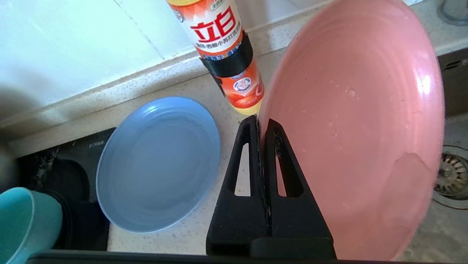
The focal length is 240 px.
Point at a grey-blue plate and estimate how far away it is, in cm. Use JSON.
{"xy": [157, 165], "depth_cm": 37.5}
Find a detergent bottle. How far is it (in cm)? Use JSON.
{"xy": [222, 47], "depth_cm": 24.6}
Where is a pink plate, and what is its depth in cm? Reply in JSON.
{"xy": [358, 121], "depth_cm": 19.2}
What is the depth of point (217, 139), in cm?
34.1
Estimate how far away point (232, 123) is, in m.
0.363
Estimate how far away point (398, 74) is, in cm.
19.4
